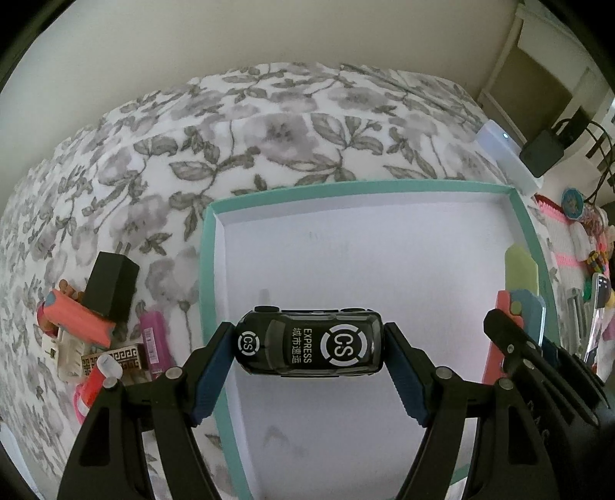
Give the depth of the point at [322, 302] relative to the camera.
Close to 0.158 metres.
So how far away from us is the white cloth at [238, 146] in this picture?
Estimated at 0.206 metres.
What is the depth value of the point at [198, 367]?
Depth: 0.074 metres.
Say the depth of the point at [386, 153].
Roughly 0.207 metres.
